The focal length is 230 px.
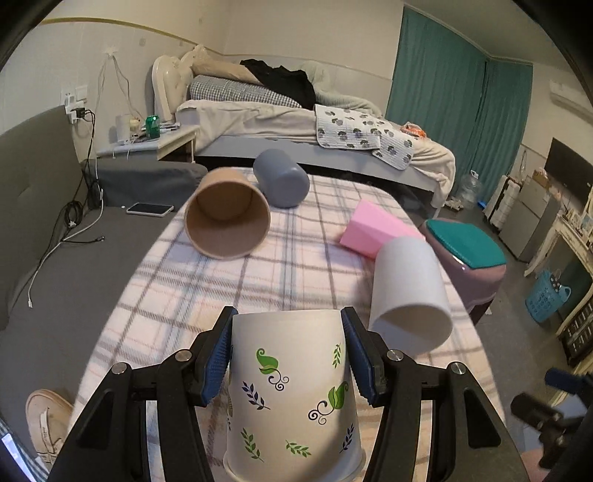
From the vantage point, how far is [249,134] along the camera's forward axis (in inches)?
48.05

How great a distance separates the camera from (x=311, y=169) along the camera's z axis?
1.481 metres

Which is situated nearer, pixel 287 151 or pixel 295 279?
pixel 295 279

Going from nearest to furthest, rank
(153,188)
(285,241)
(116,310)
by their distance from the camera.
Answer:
(116,310)
(285,241)
(153,188)

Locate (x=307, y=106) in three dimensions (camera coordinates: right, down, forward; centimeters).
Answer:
(13.0, -95.8, 125.9)

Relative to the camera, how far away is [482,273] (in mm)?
374

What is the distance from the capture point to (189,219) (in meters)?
0.215

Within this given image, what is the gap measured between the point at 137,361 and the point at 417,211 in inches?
78.25

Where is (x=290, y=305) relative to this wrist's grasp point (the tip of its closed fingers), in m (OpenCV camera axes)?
(0.003, 0.013, 0.075)

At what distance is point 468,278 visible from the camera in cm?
37.9

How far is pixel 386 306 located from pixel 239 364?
112mm

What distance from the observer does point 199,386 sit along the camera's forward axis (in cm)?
6.3

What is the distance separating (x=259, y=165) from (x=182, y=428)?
36.1 cm

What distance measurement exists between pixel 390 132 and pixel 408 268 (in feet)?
4.640

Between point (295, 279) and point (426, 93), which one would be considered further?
point (426, 93)

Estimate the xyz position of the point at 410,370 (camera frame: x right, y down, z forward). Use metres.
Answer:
(0.043, 0.041, 0.065)

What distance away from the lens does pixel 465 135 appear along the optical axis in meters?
2.295

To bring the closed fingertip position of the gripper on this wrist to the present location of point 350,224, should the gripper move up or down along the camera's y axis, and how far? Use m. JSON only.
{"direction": "up", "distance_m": 0.067}

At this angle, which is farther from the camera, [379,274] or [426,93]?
[426,93]

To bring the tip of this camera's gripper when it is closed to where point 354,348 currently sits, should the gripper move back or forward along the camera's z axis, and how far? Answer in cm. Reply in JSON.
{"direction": "back", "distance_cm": 4.4}

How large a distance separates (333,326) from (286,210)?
266mm

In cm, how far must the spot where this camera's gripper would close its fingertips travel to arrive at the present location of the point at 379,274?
10.2

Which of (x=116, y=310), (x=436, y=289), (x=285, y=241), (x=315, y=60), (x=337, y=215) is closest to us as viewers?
(x=436, y=289)

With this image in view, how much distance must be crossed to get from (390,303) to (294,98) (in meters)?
1.502

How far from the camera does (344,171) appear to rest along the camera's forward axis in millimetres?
1537

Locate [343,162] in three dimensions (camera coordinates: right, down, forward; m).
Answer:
(0.347, -0.562, 1.309)

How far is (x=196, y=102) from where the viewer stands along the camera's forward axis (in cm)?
113.7
